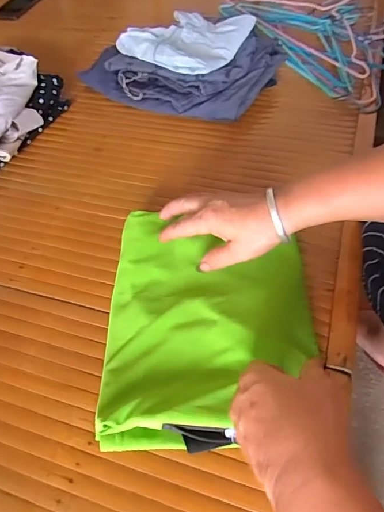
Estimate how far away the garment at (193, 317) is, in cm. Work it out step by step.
Edge pixels: (156, 212), (156, 450)
Physical size ≈ 24.0 cm
Size in pixels = 450 - 212 = 238 px
Focal length ≈ 400 px
Depth = focal length · physical size / size in pixels = 400 · 24.0 / 238 = 40.3 cm
